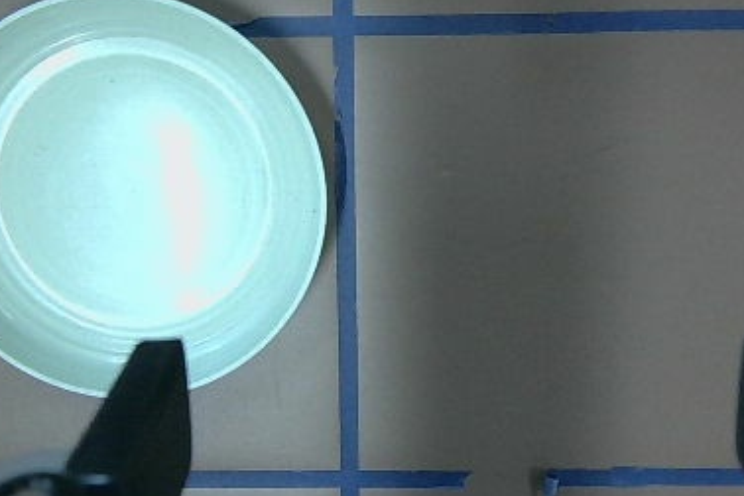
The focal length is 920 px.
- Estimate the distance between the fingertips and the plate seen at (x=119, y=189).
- My estimate: 32.9 cm.
